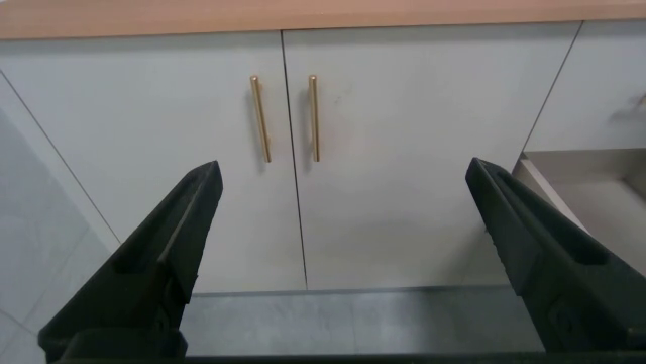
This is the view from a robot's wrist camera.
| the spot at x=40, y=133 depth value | 54 cm |
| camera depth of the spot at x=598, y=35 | 46 cm |
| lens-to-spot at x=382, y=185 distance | 64 cm |
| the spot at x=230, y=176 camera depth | 61 cm |
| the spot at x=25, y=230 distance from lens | 56 cm |
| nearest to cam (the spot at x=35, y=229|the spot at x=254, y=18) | the spot at x=254, y=18 |
